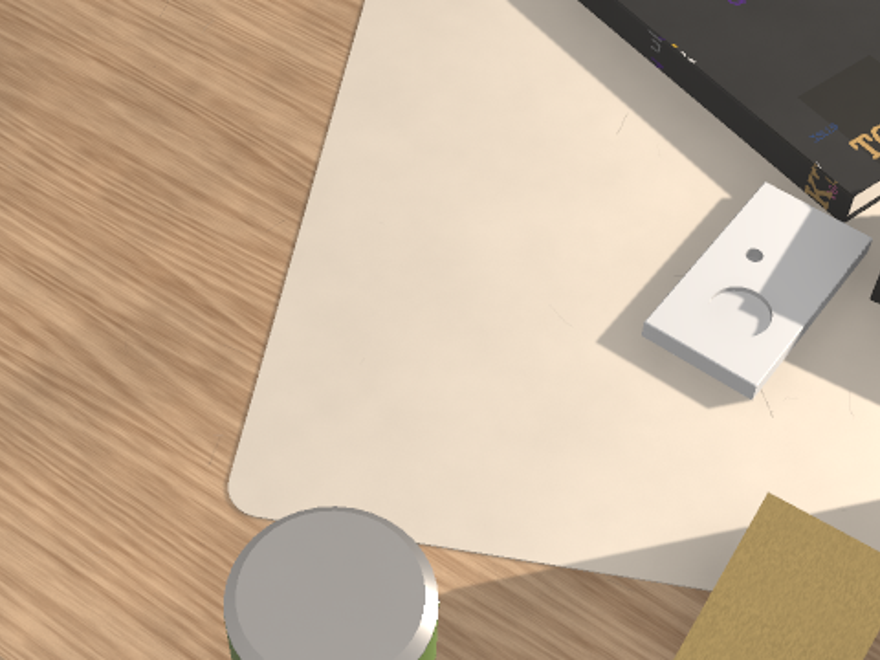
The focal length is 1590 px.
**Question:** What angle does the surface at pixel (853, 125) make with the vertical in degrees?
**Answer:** 90

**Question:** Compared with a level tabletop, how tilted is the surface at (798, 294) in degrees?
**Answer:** 0

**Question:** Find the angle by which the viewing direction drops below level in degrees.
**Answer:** 53

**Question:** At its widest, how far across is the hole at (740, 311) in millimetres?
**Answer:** 28

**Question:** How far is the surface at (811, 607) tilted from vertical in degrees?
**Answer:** 66

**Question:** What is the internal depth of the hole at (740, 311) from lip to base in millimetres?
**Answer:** 3

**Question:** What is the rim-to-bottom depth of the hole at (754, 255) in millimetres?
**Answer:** 6

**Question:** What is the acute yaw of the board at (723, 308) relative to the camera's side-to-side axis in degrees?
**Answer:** 53

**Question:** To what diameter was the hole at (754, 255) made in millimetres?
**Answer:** 8

